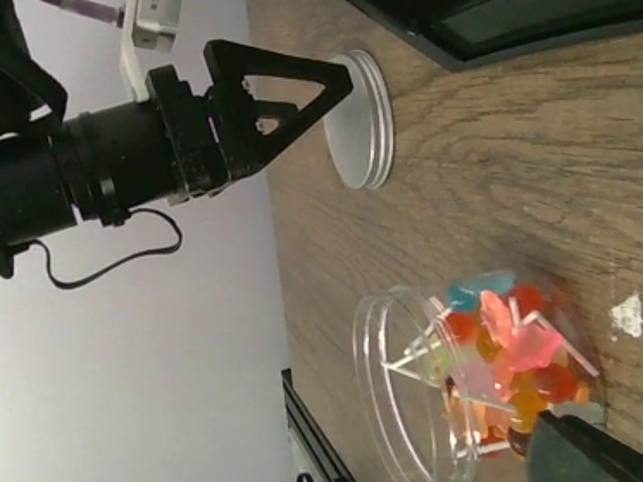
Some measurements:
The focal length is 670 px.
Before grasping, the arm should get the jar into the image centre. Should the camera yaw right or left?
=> right
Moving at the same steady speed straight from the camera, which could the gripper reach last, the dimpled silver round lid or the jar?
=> the dimpled silver round lid
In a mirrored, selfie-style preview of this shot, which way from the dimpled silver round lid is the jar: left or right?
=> left
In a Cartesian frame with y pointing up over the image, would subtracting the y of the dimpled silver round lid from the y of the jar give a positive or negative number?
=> negative
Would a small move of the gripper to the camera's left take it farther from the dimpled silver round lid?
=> yes
